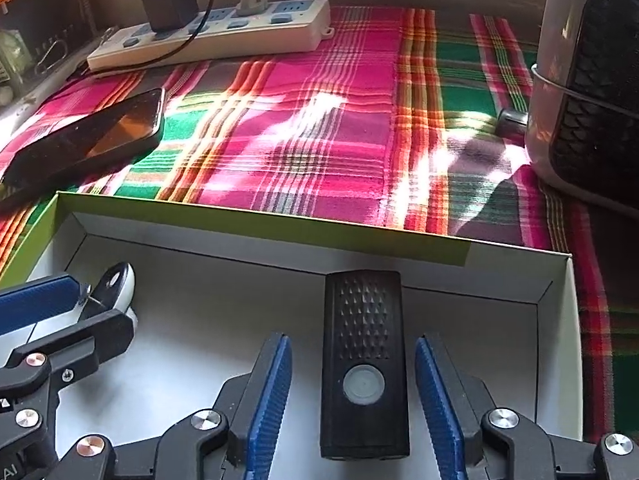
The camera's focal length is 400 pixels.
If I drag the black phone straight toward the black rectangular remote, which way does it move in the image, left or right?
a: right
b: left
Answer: a: right
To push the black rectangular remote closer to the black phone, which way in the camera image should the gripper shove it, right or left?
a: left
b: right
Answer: a: left
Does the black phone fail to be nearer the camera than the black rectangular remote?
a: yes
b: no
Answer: a: yes
